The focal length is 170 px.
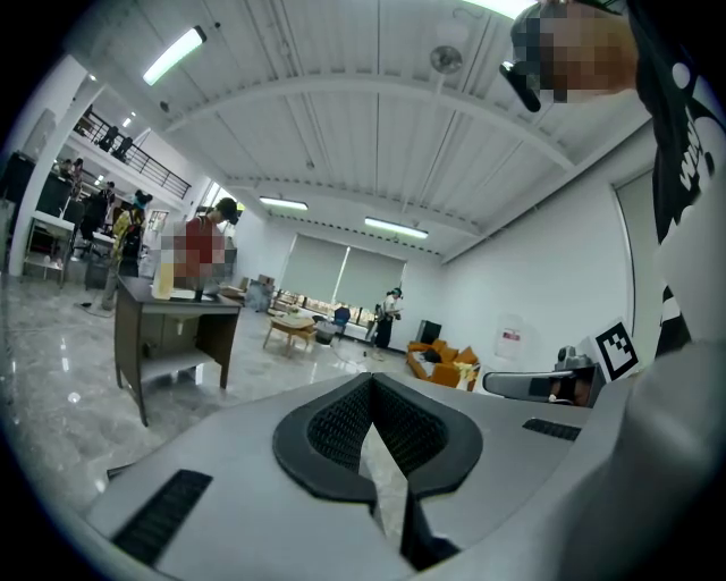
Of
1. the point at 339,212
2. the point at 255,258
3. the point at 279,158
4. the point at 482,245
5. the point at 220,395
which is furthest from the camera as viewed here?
the point at 255,258

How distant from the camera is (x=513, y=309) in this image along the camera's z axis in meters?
1.73

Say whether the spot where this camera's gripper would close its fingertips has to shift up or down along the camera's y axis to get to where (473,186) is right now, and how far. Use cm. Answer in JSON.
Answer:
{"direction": "up", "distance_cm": 142.8}

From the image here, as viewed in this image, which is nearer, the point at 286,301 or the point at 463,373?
the point at 463,373

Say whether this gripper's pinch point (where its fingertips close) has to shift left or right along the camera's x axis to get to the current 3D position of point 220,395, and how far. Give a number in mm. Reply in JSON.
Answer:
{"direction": "left", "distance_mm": 1141}

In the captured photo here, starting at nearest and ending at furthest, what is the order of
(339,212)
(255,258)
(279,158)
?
(279,158)
(339,212)
(255,258)

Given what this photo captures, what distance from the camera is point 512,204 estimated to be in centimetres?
179.7

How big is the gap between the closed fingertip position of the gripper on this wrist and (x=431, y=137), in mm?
2234

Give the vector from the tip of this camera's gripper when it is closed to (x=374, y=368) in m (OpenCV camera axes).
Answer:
(0.133, 1.272, 2.656)

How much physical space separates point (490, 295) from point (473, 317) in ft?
1.58

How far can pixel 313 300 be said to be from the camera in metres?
4.39

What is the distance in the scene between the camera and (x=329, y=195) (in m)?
2.77

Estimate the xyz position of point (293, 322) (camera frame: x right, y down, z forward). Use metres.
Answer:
(-1.042, 0.463, 2.310)

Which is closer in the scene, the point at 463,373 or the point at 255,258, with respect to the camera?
the point at 463,373

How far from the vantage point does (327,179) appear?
260.2 centimetres

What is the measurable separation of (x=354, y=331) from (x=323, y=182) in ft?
11.33

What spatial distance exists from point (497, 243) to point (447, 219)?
3.002ft

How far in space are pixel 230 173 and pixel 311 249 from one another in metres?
2.67

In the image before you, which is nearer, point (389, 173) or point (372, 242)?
point (389, 173)

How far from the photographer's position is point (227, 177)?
2.80 metres

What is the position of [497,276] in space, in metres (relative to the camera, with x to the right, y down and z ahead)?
(1.953, -0.210, 2.204)

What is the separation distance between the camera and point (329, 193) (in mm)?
2770

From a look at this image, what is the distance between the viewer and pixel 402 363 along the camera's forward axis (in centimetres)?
335.7

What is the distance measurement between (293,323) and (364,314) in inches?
95.68

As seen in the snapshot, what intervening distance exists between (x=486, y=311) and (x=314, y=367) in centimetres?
260.7

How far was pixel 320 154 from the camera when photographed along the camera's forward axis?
2.04 m

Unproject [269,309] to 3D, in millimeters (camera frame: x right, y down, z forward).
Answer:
(-2565, 499, 4170)
